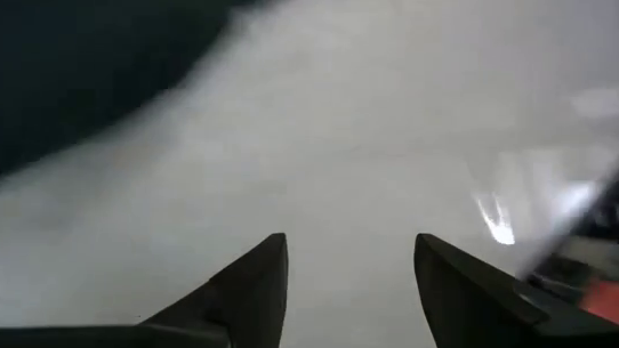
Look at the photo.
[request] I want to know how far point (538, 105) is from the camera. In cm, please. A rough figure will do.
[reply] 43 cm
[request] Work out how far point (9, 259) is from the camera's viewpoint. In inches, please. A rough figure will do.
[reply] 6 in
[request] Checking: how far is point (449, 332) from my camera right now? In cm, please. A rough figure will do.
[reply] 8 cm
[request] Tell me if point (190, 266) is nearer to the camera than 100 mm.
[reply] no
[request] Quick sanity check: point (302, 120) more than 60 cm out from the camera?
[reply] no
